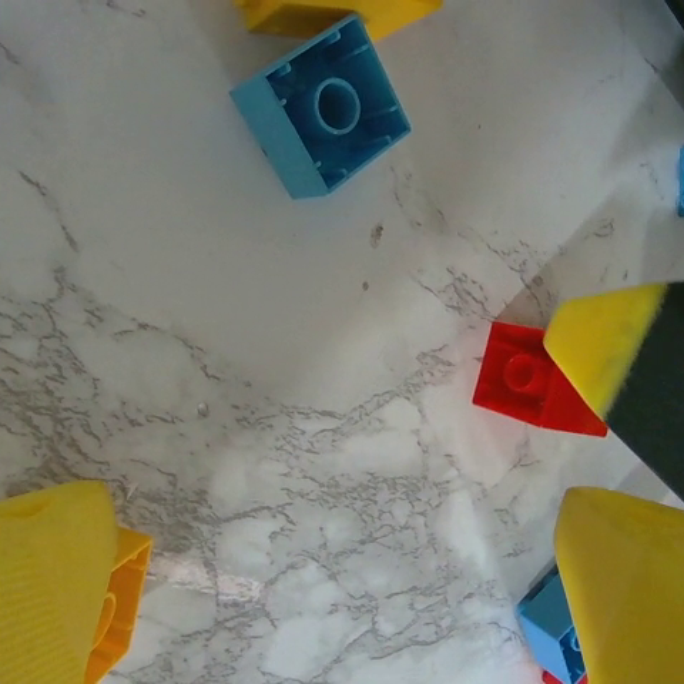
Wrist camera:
Question: lateral delta fingertips to the small red lego located at (523, 385)
Round it.
Answer: 7 cm right

Question: What distance lies between the light blue lego located at (324, 113) and the tips of the gripper? Round it.
Answer: 10 cm

Question: Tell me whether the jaws would still fall short of the small red lego located at (523, 385) once pushed 20 cm along their axis. True or false?
Answer: false

